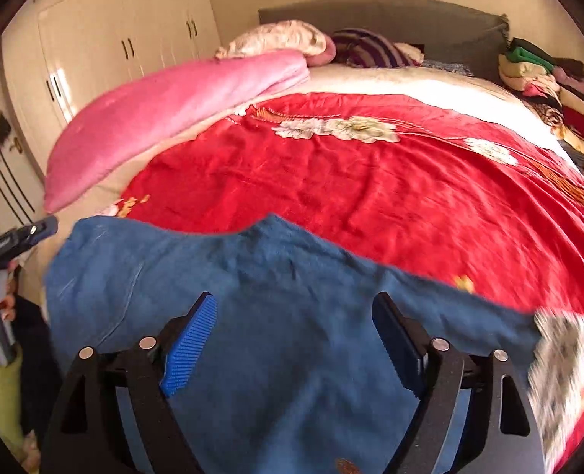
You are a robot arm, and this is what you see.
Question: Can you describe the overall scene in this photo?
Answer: A gripper reaches over a bed with a red patterned cover, and a large piece of dark blue fabric is spread out in front of it. A long pink cushion lies to the left, more fabric items sit near the headboard, and a stack of folded cloth is at the upper right. Pale cabinet doors are visible in the upper left.

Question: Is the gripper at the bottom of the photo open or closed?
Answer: It is open.

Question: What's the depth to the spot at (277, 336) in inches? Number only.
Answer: 5.0

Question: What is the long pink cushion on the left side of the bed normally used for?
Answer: It is normally used for resting or supporting the head or body while lying down.

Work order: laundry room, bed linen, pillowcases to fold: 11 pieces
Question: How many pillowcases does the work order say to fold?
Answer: The work order says to fold 11 pillowcases.

